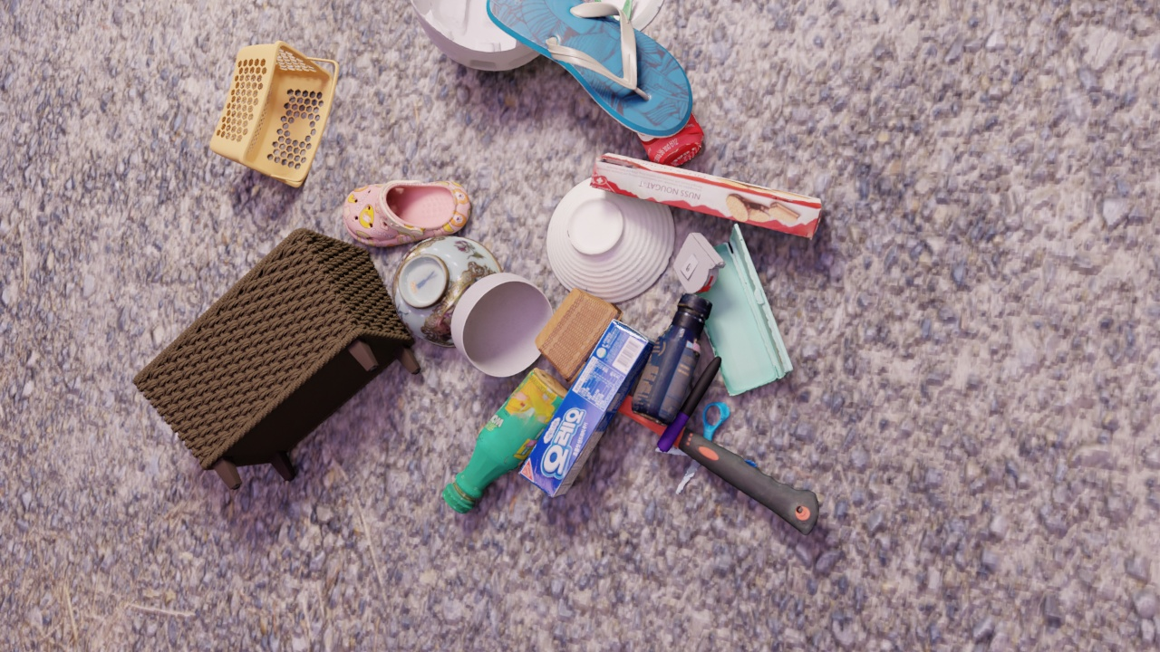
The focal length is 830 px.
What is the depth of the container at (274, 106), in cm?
121.8
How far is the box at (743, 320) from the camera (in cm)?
100.1
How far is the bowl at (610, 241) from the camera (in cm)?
107.3
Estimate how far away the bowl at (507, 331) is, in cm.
107.9
